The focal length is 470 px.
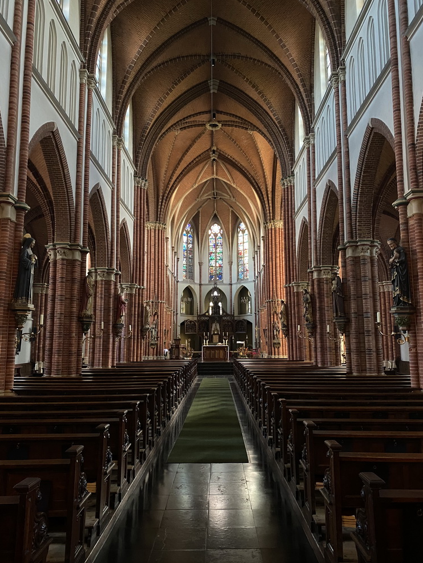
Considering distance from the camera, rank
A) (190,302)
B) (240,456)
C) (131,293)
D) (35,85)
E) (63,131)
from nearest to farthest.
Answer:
1. (240,456)
2. (35,85)
3. (63,131)
4. (131,293)
5. (190,302)

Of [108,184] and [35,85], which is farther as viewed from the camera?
[108,184]

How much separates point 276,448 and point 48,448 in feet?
14.8

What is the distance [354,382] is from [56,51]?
12.9 meters

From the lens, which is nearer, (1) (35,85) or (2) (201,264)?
(1) (35,85)

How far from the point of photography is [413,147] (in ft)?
34.6

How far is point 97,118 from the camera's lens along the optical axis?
19.1 metres

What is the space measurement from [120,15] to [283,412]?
20.1 metres

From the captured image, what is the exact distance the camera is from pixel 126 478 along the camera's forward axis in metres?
6.43

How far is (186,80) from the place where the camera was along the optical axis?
2725 centimetres

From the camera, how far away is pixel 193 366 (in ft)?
86.2

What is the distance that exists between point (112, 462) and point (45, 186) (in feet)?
45.1

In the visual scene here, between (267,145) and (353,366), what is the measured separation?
22.9 m

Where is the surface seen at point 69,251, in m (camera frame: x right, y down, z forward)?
(-4.81, -1.02, 15.87)

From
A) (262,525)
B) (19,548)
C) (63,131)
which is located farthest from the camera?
(63,131)

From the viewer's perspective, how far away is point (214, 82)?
28004 millimetres

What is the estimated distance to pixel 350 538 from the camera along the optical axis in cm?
461

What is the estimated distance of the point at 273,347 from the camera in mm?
34074

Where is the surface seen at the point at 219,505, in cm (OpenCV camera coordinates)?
(10, 279, 581)

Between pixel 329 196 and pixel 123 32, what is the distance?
39.5ft

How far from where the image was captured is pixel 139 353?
1058 inches

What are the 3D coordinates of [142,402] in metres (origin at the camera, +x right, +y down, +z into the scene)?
(-1.16, 2.02, 7.84)
